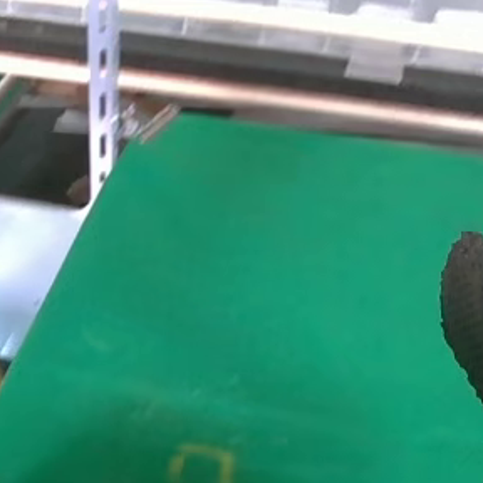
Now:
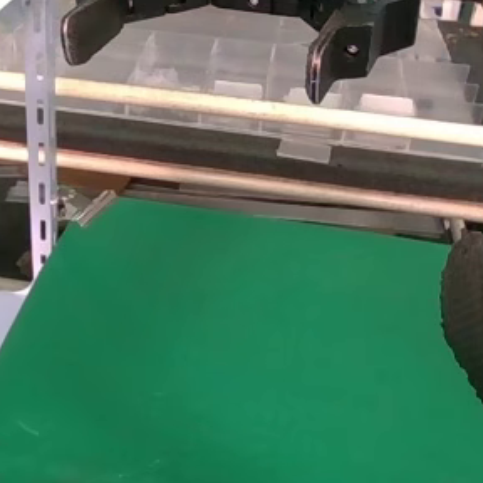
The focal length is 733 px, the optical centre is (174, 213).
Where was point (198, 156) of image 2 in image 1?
[261, 76]
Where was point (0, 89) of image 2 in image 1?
[54, 5]
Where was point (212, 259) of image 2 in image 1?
[282, 176]
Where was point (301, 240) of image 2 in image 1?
[376, 159]
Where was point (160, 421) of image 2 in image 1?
[235, 339]
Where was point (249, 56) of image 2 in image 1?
out of view
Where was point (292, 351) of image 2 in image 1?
[372, 270]
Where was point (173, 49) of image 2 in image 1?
out of view
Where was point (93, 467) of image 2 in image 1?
[166, 383]
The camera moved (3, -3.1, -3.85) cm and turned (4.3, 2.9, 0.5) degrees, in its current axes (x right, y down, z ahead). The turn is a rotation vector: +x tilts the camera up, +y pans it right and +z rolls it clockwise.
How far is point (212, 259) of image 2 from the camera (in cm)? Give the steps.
In image 1: (282, 176)
Lens distortion: small
Corrected for the turn = (282, 176) rotated by (-4.3, -2.9, -0.5) degrees = (244, 230)
Disparity in x = 244 - 212 = 32 px
Pixels from centre = 244 - 174 = 70 px
Depth = (focal length * move right - pixels from centre * move ahead) / disparity = (733 * 3 - 70 * (-3.85)) / 32 = (2199 - (-269.5)) / 32 = 2468.5 / 32 = 77.1 cm
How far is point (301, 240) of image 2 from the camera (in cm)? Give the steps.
In image 1: (376, 159)
Lens distortion: small
Corrected for the turn = (376, 159) rotated by (-4.3, -2.9, -0.5) degrees = (336, 213)
Disparity in x = 336 - 301 = 35 px
Pixels from centre = 336 - 174 = 162 px
Depth = (focal length * move right - pixels from centre * move ahead) / disparity = (733 * 3 - 162 * (-3.85)) / 35 = (2199 - (-623.7)) / 35 = 2822.7 / 35 = 80.6 cm
